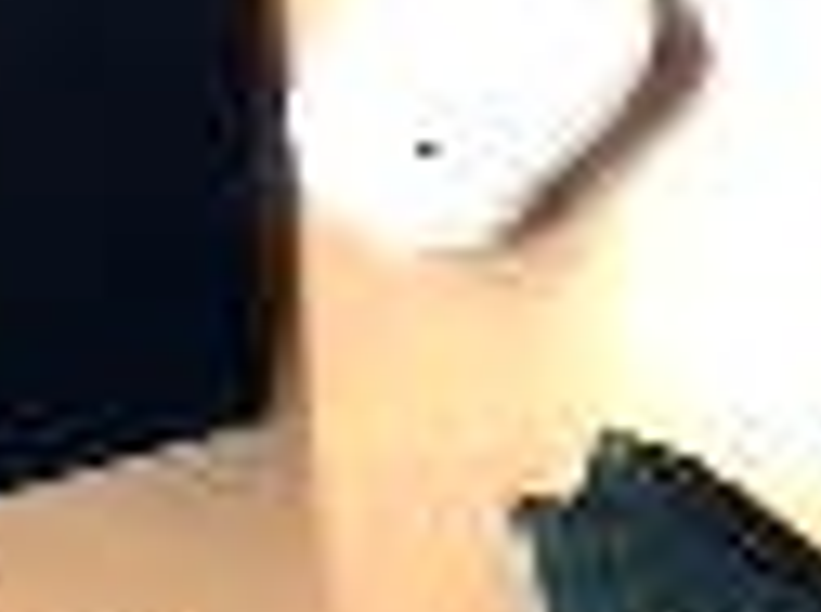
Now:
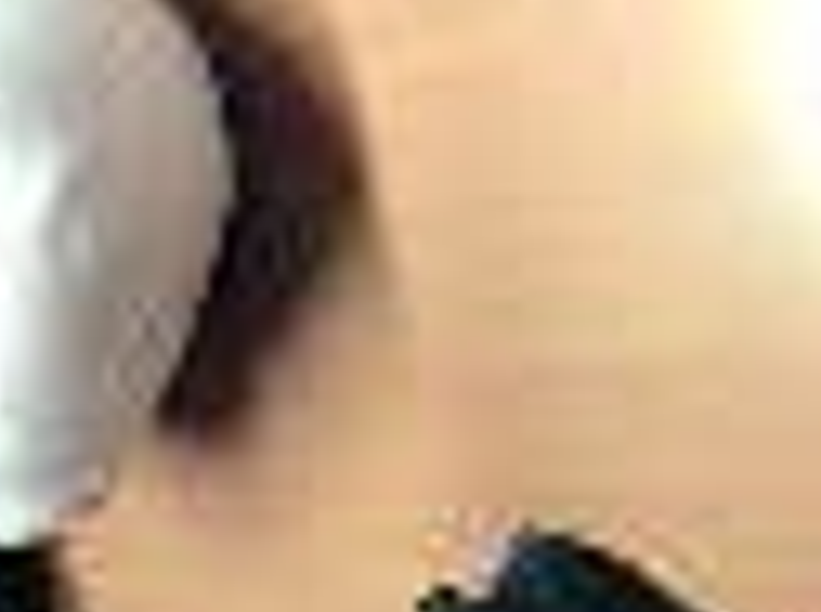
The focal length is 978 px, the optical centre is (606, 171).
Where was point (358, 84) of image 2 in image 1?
[702, 20]
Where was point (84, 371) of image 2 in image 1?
[594, 114]
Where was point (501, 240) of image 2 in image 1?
[777, 97]
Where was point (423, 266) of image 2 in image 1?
[725, 112]
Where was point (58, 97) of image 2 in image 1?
out of view
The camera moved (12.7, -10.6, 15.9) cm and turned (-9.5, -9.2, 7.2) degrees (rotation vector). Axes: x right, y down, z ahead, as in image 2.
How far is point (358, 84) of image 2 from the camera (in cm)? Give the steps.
Match in image 1: (702, 20)
Lens distortion: small
Corrected for the turn = (702, 20) rotated by (9.5, 9.2, -7.2) degrees = (840, -181)
Disparity in x = 840 − 358 = 482 px
Pixels from centre = 840 − 606 = 234 px
Depth = (focal length × move right − pixels from centre × move ahead) / disparity = (978 × 12.7 − 234 × 15.9) / 482 = (12420.6 − 3720.6) / 482 = 8700 / 482 = 18.0 cm
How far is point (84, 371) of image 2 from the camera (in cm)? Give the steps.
Match in image 1: (594, 114)
Lens distortion: too large to triangulate
Estimated depth ≈ 14.8 cm
